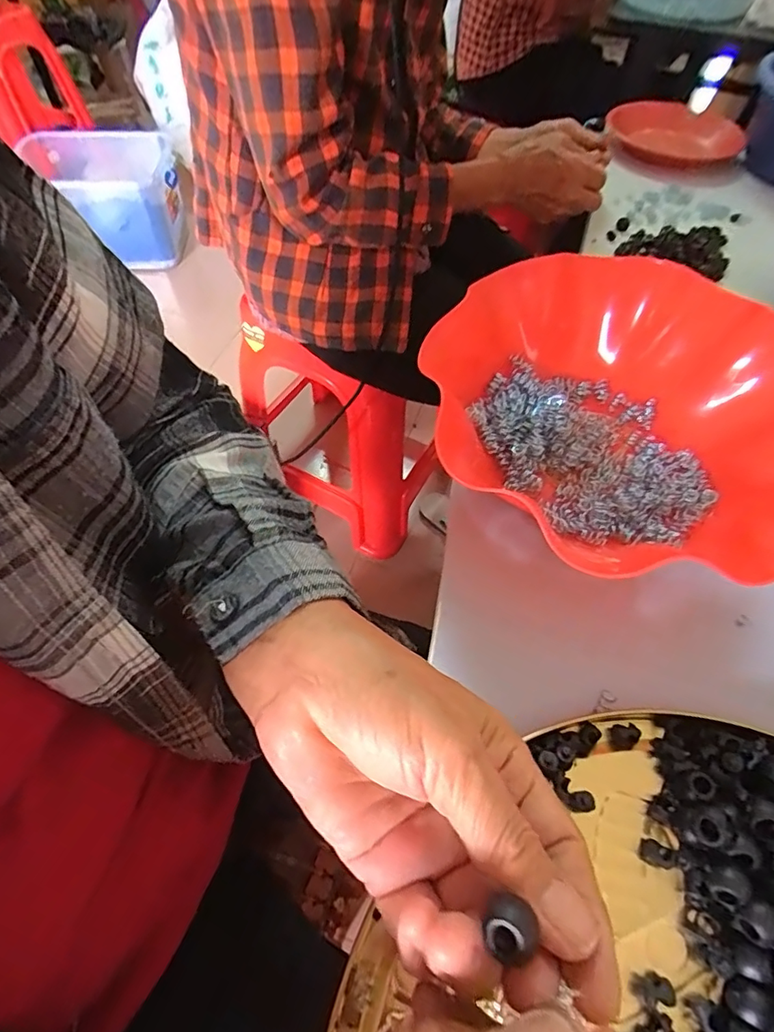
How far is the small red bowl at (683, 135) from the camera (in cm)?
81.6
